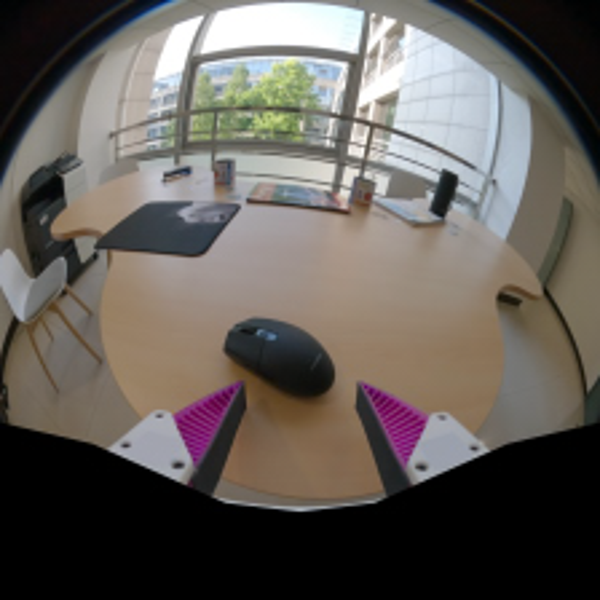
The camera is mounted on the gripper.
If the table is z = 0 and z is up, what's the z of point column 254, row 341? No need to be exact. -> 3 cm
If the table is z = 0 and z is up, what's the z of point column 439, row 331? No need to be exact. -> 0 cm
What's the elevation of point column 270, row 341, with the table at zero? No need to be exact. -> 3 cm
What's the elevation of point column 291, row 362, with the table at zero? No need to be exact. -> 3 cm
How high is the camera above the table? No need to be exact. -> 20 cm
